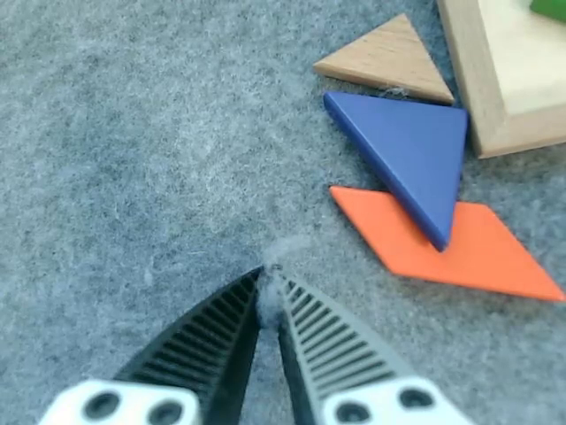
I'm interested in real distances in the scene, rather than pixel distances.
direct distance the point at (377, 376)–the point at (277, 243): 6.7 cm
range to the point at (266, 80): 15.1 cm
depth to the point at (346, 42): 14.6 cm
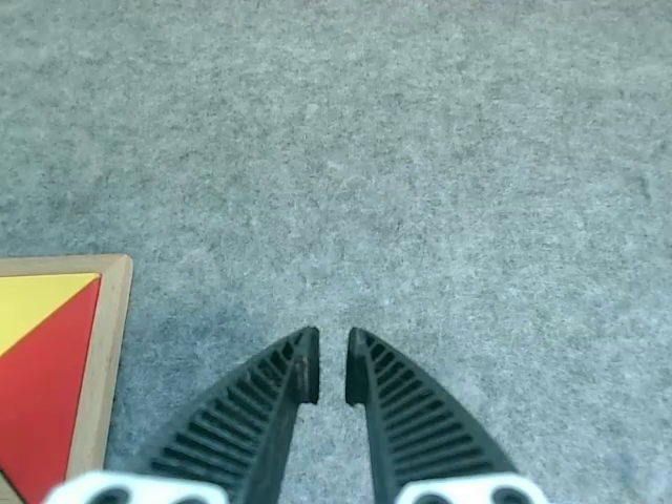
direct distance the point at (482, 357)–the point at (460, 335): 1.3 cm
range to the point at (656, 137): 25.0 cm
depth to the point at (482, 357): 20.1 cm
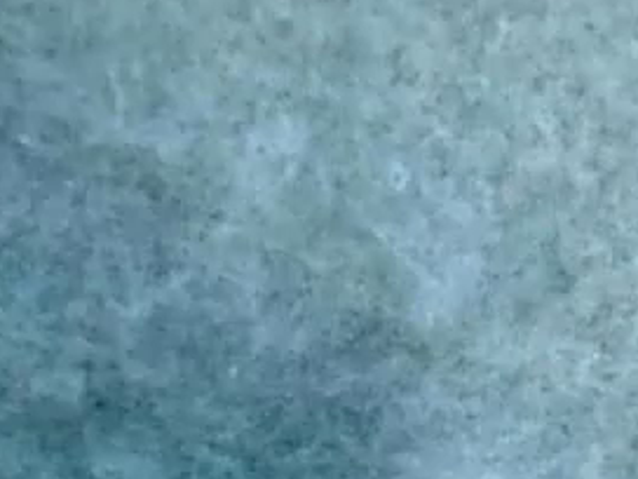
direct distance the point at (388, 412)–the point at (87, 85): 5.7 cm
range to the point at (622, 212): 13.8 cm
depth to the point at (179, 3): 14.6 cm
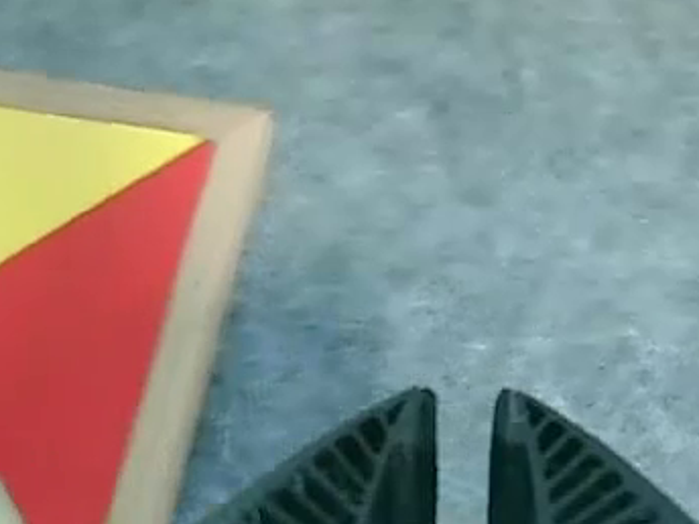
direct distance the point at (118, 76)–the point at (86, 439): 8.5 cm
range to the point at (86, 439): 18.8 cm
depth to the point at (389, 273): 19.9 cm
